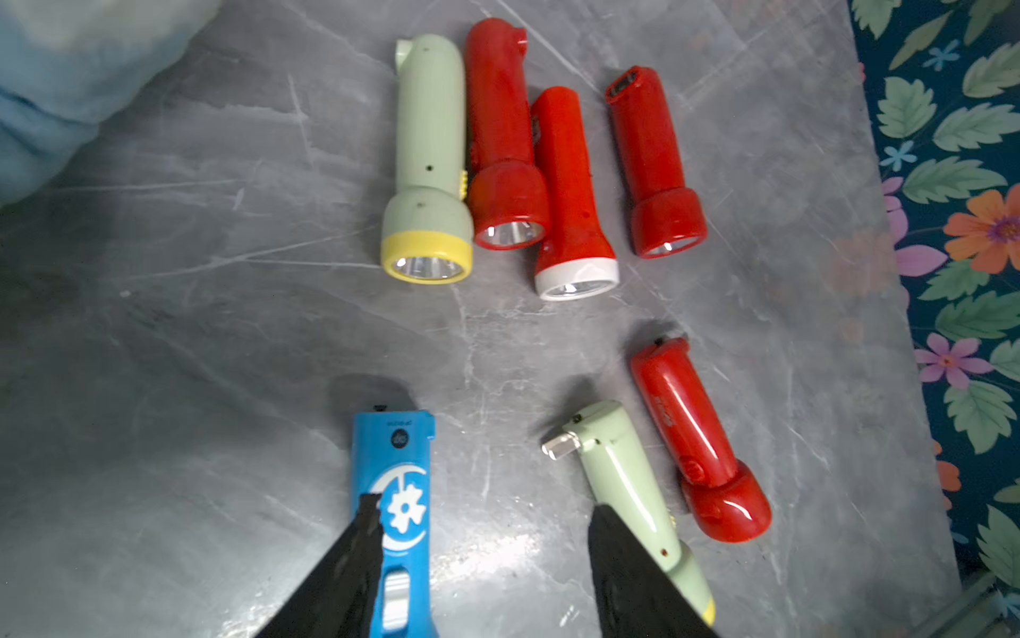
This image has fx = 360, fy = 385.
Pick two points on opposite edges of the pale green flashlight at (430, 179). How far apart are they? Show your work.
Physical span ≈ 12.4 cm
Opposite edges: (425, 283), (437, 35)
Span in pixels = √((437 - 425)² + (283 - 35)²) = 248 px
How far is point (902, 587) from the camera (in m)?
0.343
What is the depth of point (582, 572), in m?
0.216
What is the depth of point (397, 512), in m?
0.148
